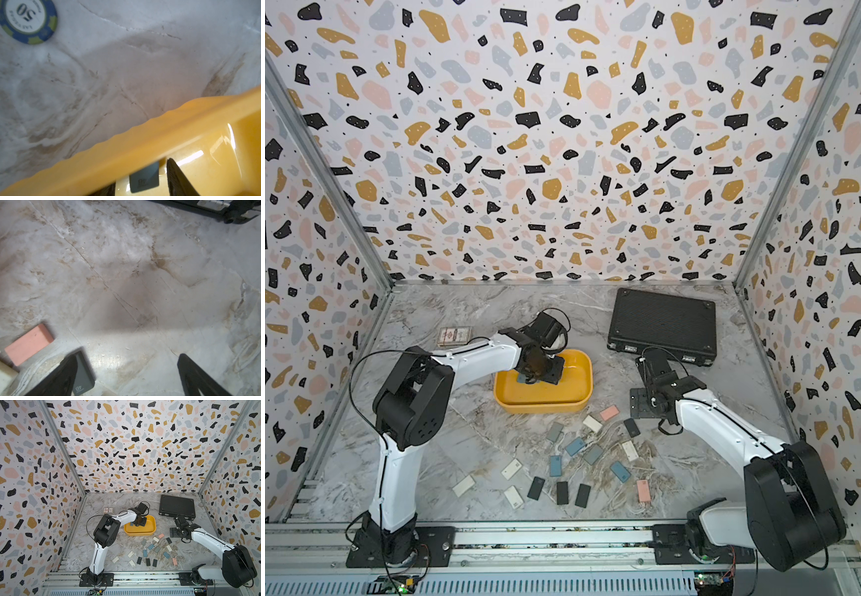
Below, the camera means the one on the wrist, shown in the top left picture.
Looking down from my wrist, is the poker chip at x=26, y=20 off to my left? (yes/no) Yes.
Tool tip moves 0.9 inches along its heading. Still short of the poker chip at x=26, y=20 afterwards? (yes/no) Yes.
